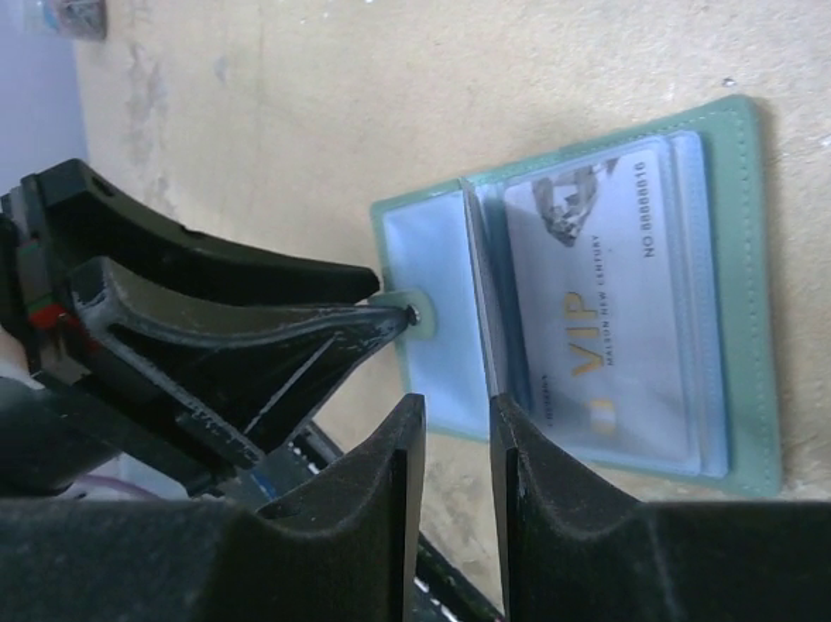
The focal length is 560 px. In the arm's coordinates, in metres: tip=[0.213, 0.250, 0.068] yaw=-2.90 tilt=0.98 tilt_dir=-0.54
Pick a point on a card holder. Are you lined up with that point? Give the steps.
Card holder: at (622, 327)
Going straight down, the gripper lands at: (560, 369)
Error right in the picture ≈ 0.022 m
Error up in the picture ≈ 0.018 m
Picture right, in the arm's axes = (cos(yaw), sin(yaw)) = (cos(-2.90), sin(-2.90)) = (-0.971, -0.239)
Picture up, in the arm's axes = (-sin(yaw), cos(yaw)) = (0.239, -0.971)
Move = error right × picture right + error up × picture up = 0.022 × (-0.971, -0.239) + 0.018 × (0.239, -0.971) = (-0.017, -0.023) m
New position = tip + move = (0.213, 0.250) + (-0.017, -0.023) = (0.196, 0.227) m
Distance to move = √((-0.017)² + (-0.023)²) = 0.029 m
Lined up (within 0.02 m)? 0.029 ≥ 0.02, so no
